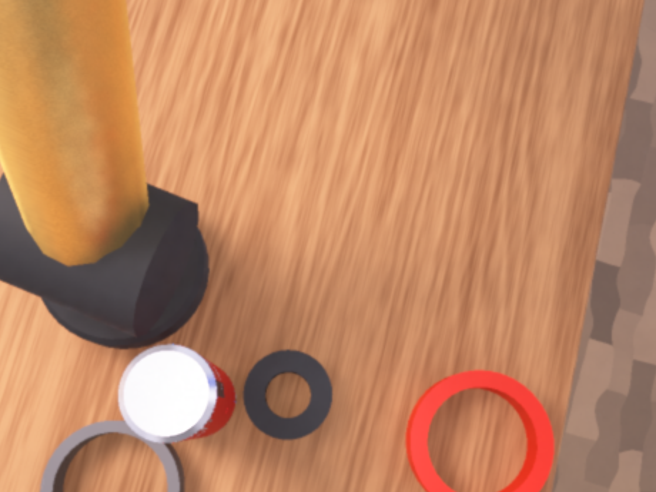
For this image, determine the depth of point (84, 63). Give it in centimetres. No need to be exact.
Roughly 29 cm.
For this image, determine the depth of the can at (174, 395). Give it in centimetres. No need to be exact.
Roughly 40 cm.
For this image, determine the depth of point (171, 277). Give it in centimetres. No need to be exact.
Roughly 47 cm.
For this image, determine the depth of point (201, 428). Give it in centimetres. No need to be exact.
Roughly 41 cm.
